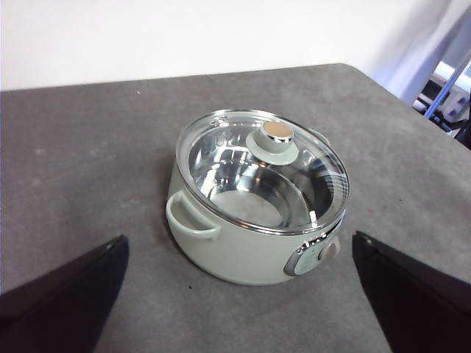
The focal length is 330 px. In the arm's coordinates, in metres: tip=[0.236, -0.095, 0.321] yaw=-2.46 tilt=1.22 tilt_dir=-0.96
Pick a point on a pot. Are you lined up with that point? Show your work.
Pot: at (243, 254)
Going straight down, the gripper lands: below the picture
Offset right in the picture ≈ 0.046 m
Offset up in the picture ≈ 0.156 m
Picture right, in the arm's axes = (cos(yaw), sin(yaw)) = (cos(-2.46), sin(-2.46)) = (-0.777, -0.630)
Picture up, in the arm's axes = (-sin(yaw), cos(yaw)) = (0.630, -0.777)
Move = offset right * picture right + offset up * picture up = 0.046 * (-0.777, -0.630) + 0.156 * (0.630, -0.777) = (0.063, -0.150) m
Goal = tip + move = (0.236, -0.095) + (0.063, -0.150) = (0.299, -0.245) m
Distance to move = sqrt(0.063^2 + (-0.150)^2) = 0.163 m
Lined up (within 0.02 m)? 0.163 >= 0.02, so no
